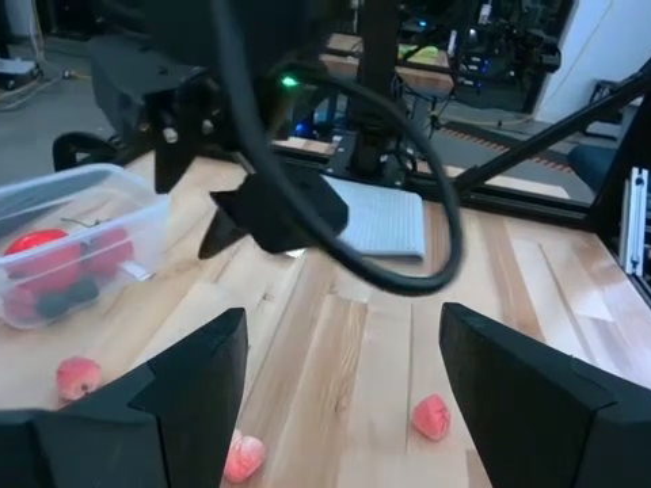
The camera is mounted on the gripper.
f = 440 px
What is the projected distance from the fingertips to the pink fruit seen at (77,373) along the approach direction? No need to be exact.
approx. 16 centimeters
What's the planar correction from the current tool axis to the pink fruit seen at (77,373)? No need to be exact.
17 centimeters to the left, 13 centimeters down
